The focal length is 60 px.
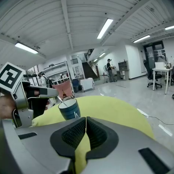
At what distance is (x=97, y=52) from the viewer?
4743 millimetres

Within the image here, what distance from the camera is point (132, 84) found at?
2596 millimetres

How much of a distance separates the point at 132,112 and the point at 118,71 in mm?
4937

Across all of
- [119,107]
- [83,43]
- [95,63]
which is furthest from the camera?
[95,63]

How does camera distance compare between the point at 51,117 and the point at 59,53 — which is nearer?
the point at 51,117

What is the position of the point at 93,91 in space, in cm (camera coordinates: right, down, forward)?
(34.4, 26.0, 312.4)

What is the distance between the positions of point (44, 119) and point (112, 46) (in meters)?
5.65

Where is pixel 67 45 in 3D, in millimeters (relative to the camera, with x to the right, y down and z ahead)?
(-1212, -2684, 3012)

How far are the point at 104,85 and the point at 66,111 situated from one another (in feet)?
12.29

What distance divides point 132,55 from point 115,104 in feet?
16.52

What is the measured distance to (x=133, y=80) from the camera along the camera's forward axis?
3.12 m

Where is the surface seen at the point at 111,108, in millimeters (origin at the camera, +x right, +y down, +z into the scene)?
(136, 118, 288)

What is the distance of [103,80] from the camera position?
459.9 cm

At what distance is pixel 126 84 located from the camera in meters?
2.85

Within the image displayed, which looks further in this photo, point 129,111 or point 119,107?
point 119,107

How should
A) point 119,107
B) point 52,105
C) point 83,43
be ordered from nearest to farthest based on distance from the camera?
point 119,107
point 52,105
point 83,43

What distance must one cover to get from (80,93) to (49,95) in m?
3.14

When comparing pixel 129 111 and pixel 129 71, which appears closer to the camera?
pixel 129 111

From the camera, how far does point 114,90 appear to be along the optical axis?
2.62 metres

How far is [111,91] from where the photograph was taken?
2528mm

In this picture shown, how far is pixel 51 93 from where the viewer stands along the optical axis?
15.8 centimetres

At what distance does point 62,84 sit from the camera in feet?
6.32

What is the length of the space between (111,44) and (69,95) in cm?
502.5
